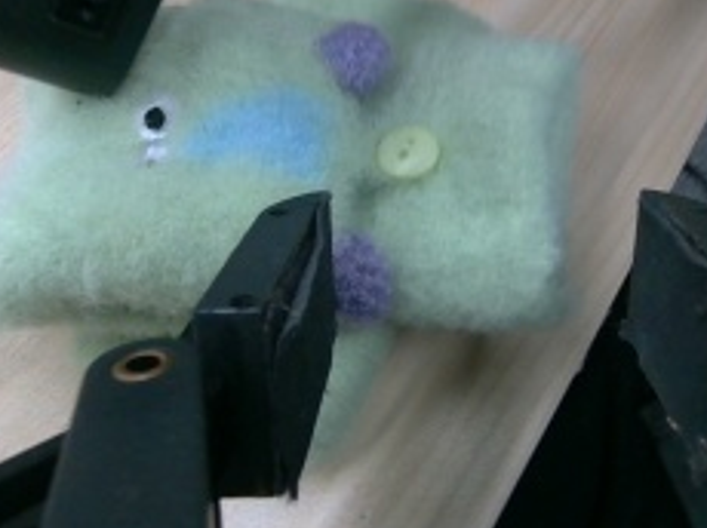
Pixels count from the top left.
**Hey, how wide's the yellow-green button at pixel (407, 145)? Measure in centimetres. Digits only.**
1.1

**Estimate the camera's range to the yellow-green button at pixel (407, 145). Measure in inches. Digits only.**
5.2

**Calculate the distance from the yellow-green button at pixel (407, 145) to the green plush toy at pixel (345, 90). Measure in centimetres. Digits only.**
1.6

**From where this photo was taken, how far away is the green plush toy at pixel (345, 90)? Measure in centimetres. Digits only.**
12.9

